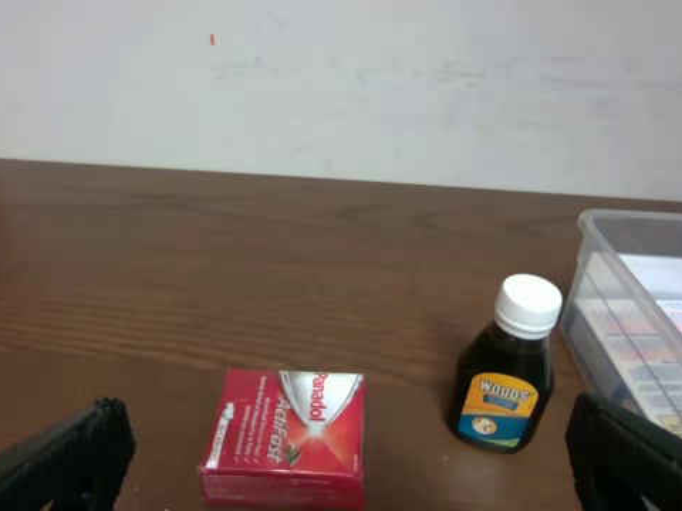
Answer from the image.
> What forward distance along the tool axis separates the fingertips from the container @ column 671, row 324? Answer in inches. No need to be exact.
5 in
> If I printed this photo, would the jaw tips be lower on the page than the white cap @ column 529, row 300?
yes
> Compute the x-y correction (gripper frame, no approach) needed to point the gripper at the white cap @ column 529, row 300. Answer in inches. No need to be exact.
4 in to the right and 2 in down
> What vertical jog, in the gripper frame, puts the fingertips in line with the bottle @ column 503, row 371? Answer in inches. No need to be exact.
4 in down
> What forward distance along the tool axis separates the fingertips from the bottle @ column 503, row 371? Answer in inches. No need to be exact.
5 in
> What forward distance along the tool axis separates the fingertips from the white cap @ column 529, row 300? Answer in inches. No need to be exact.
5 in
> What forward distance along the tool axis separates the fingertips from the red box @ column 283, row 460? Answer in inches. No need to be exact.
4 in
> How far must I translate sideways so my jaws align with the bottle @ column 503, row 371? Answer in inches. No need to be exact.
3 in to the right
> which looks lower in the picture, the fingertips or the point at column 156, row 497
the point at column 156, row 497
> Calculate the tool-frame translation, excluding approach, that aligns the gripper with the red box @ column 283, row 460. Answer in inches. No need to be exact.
1 in to the left and 5 in down
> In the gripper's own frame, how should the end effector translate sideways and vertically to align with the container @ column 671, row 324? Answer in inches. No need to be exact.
7 in to the right and 3 in down
